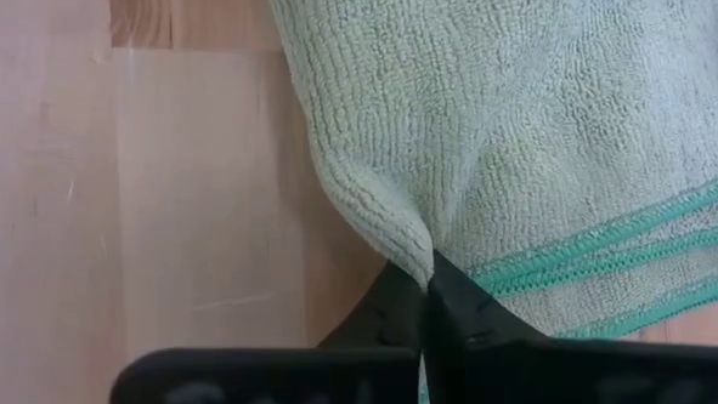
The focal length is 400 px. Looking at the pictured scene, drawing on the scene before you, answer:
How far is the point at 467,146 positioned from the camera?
0.362 ft

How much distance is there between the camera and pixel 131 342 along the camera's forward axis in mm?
97

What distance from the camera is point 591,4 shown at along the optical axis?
0.12 metres

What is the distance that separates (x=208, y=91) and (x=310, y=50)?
0.03m

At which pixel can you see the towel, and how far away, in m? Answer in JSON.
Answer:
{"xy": [413, 240], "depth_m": 0.098}

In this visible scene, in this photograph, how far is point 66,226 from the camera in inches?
3.74

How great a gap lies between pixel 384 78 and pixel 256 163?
0.04 m

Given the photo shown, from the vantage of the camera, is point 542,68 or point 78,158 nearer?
point 78,158

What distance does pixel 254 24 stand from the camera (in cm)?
10.6

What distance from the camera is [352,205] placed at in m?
0.10

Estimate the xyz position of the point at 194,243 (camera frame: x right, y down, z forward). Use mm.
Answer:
(-41, 10, 101)

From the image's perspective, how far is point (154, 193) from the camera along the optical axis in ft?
0.33

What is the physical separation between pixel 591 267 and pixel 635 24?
0.267 ft

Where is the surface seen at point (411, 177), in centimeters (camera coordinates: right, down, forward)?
(1.4, -0.7, 10.8)

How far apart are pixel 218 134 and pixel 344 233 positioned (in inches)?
1.67

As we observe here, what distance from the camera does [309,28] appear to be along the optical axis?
0.10 m

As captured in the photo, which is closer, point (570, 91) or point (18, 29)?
point (18, 29)
